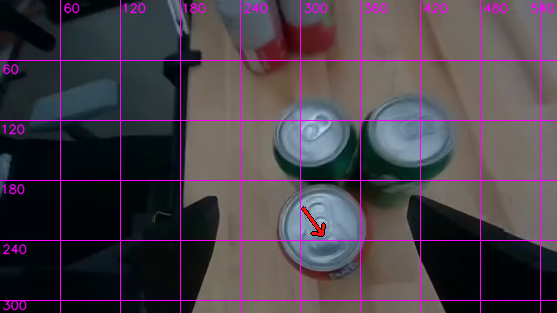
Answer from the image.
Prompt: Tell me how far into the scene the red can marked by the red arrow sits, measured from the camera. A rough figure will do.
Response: 7 inches

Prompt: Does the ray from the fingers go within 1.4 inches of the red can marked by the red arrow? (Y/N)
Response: N

